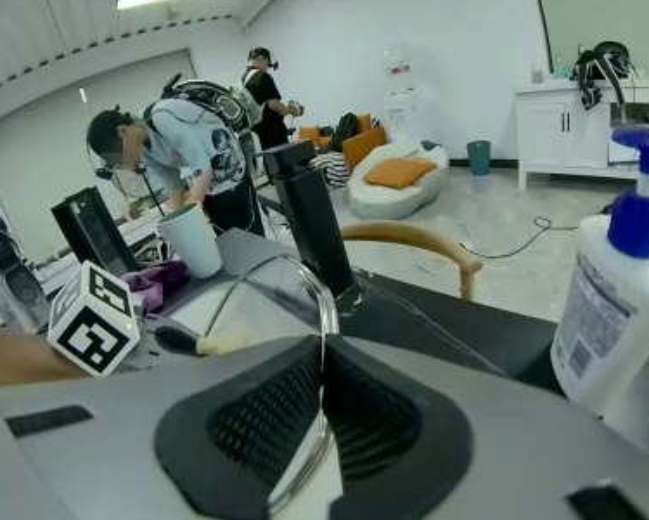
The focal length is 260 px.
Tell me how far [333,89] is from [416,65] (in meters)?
1.262

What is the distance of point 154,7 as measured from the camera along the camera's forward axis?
199.5 cm

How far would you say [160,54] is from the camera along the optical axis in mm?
2781

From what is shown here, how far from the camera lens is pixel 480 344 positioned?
20.0 cm

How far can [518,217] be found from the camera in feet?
4.845

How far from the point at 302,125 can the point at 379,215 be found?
8.543 feet

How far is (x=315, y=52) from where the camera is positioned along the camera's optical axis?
2.752 metres

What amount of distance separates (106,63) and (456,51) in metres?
4.483

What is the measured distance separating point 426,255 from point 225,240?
1.253 metres

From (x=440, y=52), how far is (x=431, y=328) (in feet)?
8.917

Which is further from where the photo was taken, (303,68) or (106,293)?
(303,68)

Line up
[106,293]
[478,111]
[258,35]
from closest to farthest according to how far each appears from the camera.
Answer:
1. [106,293]
2. [478,111]
3. [258,35]

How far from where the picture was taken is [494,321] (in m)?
0.211

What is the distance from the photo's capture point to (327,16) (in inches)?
90.42

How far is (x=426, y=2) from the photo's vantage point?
62.37 inches

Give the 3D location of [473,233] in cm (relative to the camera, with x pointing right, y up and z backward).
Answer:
(94.7, 14.5, -152.8)

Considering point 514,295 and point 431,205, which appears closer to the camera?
point 514,295

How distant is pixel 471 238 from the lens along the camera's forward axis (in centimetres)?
149.5

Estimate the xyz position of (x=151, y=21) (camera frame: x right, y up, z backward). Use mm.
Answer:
(-2451, 3121, -2277)

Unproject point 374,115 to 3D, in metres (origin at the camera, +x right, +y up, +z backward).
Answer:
(0.607, 1.715, -2.783)

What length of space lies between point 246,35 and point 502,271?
16.170 ft

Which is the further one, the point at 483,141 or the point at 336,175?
the point at 336,175

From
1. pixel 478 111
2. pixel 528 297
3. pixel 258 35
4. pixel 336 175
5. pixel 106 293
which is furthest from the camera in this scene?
pixel 258 35
